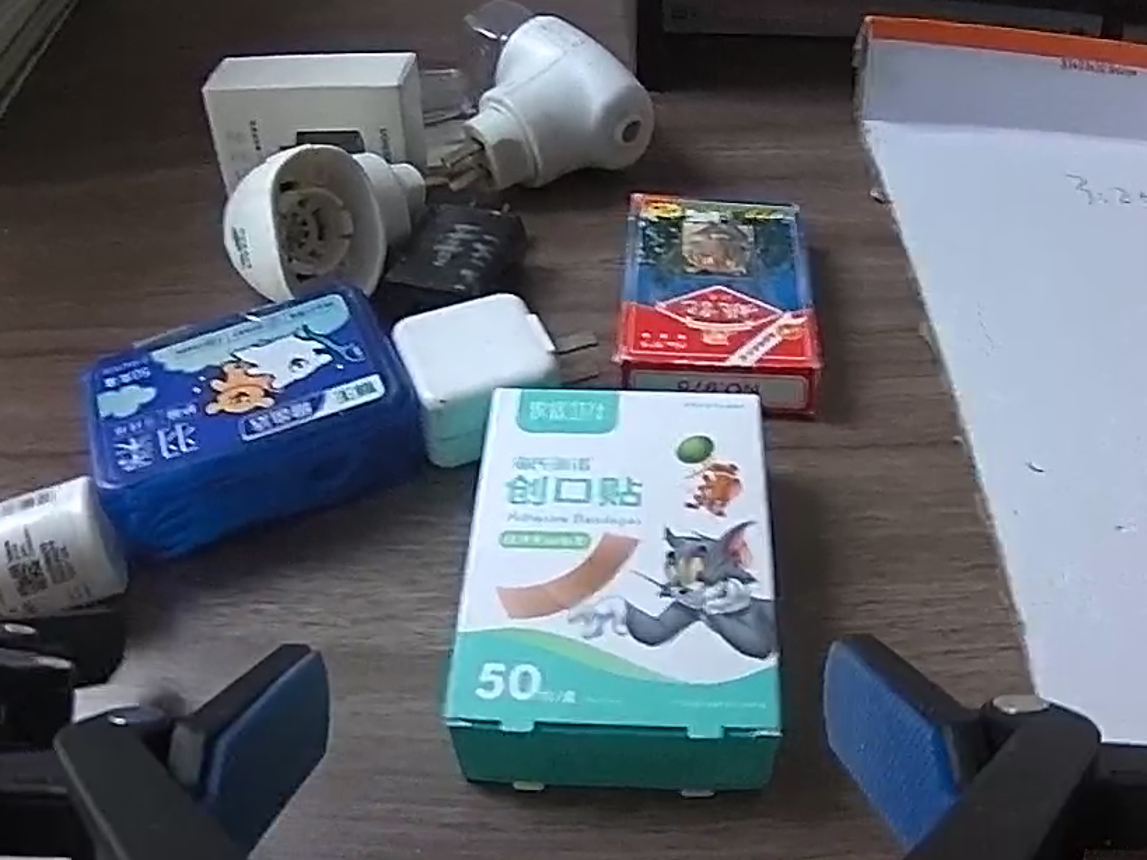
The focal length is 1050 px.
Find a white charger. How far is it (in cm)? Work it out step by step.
Location: (474, 359)
Edges: (418, 398), (555, 354)
Apparent size = sqrt((555 - 418)**2 + (398 - 354)**2) = 144 px
Physical size ~ 3.9 cm
Distance from the camera = focal length * physical size / apparent size = 1050 * 3.9 / 144 = 28.4 cm
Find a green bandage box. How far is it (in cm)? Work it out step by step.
Location: (621, 576)
Edges: (463, 587), (778, 596)
Apparent size = sqrt((778 - 463)**2 + (596 - 587)**2) = 315 px
Physical size ~ 6.9 cm
Distance from the camera = focal length * physical size / apparent size = 1050 * 6.9 / 315 = 23.0 cm
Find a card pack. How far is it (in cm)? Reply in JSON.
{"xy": [719, 303], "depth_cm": 31.3}
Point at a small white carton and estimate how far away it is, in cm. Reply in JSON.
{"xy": [306, 107], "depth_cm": 35.0}
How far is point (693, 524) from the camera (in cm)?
23.8
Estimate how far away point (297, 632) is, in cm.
25.4
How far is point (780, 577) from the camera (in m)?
0.264
